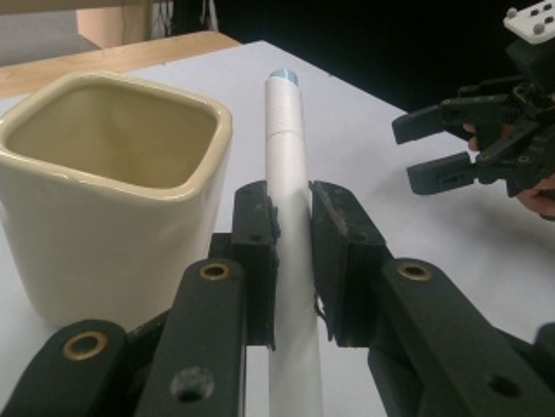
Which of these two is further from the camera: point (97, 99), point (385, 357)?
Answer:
point (97, 99)
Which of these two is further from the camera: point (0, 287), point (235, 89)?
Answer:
point (235, 89)
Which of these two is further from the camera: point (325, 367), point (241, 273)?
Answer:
point (325, 367)
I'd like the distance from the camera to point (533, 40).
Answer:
about 9.5 inches
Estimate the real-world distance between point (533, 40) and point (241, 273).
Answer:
about 10.3 inches
